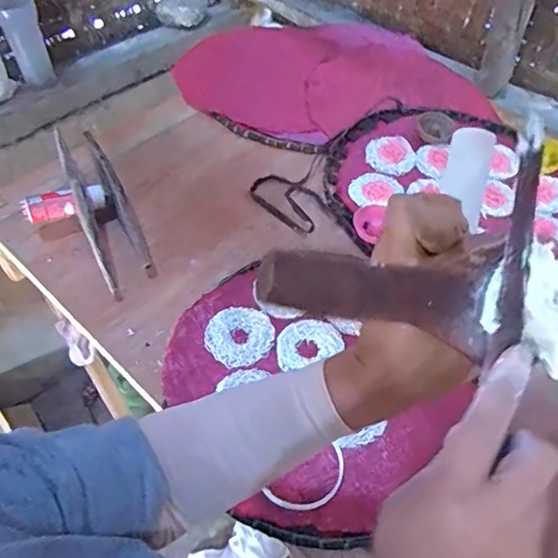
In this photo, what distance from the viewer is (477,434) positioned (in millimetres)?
246

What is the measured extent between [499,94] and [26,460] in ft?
3.208

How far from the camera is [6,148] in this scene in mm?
988

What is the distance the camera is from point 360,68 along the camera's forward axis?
94.9 centimetres

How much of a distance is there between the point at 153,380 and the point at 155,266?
0.154 meters

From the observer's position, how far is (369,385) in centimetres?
31.2

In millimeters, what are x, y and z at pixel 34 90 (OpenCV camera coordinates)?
(-471, -364, 1004)

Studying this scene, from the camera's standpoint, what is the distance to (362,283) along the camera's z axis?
0.768 feet

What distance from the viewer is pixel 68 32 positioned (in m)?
1.075

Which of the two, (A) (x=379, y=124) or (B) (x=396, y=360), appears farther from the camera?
(A) (x=379, y=124)

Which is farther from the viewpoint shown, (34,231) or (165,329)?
(34,231)

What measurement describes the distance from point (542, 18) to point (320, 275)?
0.956m

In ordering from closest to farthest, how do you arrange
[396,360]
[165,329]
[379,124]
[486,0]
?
1. [396,360]
2. [165,329]
3. [379,124]
4. [486,0]

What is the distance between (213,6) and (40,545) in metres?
1.298

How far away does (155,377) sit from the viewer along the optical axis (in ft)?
1.953

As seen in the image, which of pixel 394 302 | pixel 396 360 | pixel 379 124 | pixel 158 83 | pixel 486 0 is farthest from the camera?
pixel 158 83

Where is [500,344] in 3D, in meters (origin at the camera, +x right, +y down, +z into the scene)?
(0.109, 0.032, 0.256)

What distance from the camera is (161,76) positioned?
115.7 cm

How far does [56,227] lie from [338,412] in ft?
1.725

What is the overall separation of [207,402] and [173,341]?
22.9 centimetres

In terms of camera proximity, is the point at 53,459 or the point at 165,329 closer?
the point at 53,459

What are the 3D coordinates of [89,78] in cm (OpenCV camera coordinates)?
(-38.8, -40.9, 106.7)

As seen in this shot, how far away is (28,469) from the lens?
0.287 m
